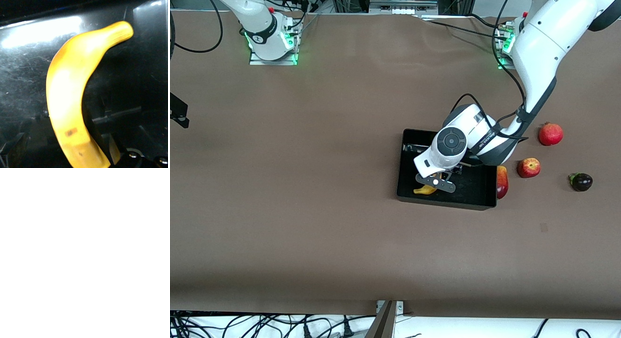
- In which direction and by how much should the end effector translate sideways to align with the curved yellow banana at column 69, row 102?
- 0.003 m right
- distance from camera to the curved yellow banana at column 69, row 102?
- 0.128 m
